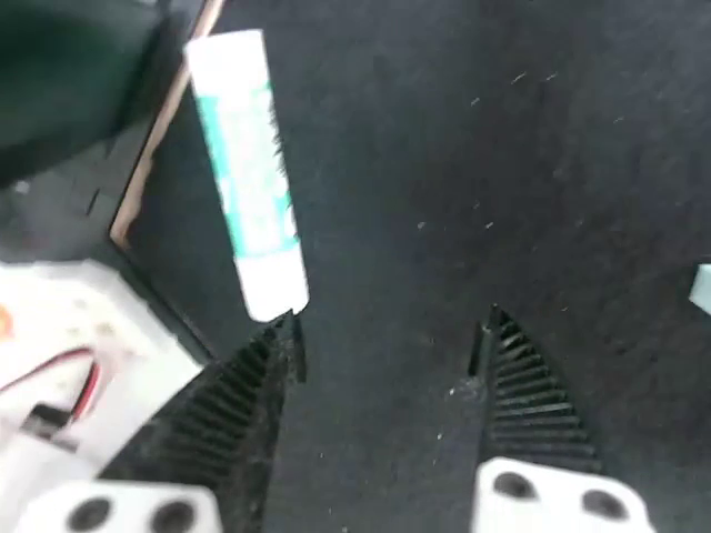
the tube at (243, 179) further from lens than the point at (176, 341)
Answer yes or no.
no
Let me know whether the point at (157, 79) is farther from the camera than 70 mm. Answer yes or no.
yes
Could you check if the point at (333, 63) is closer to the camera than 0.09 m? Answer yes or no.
no
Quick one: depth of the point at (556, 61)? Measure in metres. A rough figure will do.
0.16 m
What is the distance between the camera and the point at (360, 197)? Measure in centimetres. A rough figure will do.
17 cm
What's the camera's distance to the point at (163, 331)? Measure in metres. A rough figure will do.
0.18 m
